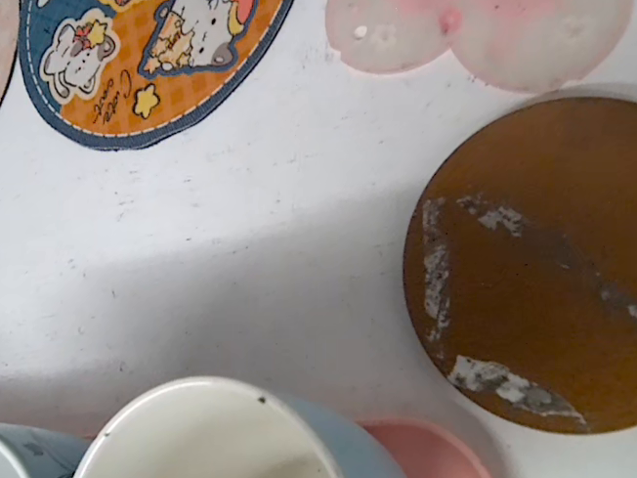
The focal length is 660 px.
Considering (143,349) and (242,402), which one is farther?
(143,349)

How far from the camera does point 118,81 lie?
342 millimetres

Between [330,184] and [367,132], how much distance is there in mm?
25

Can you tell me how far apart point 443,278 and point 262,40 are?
5.54 inches

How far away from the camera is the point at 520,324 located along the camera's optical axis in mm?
230

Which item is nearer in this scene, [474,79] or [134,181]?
[474,79]

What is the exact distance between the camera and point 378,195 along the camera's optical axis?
27.4 cm

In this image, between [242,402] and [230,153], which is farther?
[230,153]

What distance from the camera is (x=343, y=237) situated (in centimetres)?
27.4

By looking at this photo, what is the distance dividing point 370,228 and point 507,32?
88 mm

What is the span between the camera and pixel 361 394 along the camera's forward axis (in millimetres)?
253

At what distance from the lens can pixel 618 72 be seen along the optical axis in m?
0.253

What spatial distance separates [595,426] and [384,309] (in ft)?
0.273

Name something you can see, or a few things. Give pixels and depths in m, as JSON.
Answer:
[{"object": "brown disc", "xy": [583, 268], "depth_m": 0.228}]

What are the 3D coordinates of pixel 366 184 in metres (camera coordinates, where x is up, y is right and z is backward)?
(0.020, 0.019, -0.277)

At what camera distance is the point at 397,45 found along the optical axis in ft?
0.944

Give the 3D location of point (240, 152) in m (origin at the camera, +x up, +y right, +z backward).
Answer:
(0.036, -0.037, -0.304)

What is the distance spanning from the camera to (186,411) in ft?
0.546
